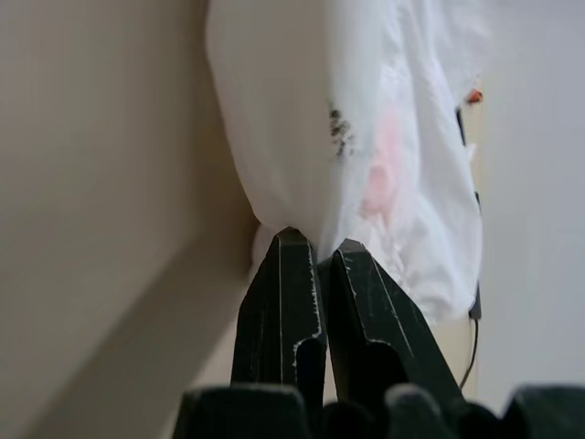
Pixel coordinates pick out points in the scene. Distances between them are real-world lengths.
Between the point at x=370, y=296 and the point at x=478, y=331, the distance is 65cm.
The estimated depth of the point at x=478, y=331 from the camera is 61cm.
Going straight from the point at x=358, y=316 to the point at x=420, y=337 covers 1cm.
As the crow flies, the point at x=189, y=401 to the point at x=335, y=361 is 3cm.
